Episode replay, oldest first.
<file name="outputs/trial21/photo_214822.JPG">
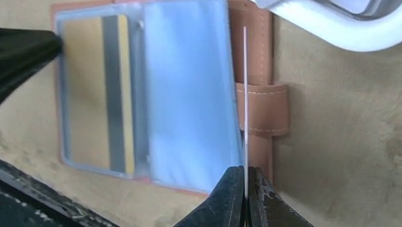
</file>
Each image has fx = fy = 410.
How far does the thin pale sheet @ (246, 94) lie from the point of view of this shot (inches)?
7 inches
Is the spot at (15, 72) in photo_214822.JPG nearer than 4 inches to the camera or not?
no
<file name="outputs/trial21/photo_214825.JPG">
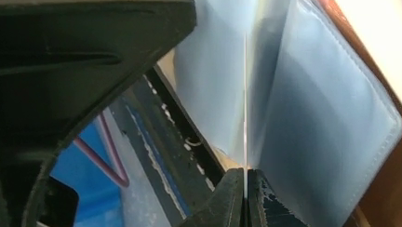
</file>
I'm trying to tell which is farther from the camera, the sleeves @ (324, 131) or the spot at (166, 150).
the spot at (166, 150)
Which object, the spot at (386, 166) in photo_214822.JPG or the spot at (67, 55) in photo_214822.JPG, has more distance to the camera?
the spot at (67, 55) in photo_214822.JPG
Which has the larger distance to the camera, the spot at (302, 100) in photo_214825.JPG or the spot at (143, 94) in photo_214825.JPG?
the spot at (143, 94) in photo_214825.JPG
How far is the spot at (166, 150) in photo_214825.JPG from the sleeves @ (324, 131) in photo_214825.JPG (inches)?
8 inches
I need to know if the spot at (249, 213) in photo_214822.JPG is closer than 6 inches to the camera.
yes
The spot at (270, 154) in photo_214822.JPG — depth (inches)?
7 inches
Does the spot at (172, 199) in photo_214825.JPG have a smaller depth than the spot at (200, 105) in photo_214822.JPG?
no
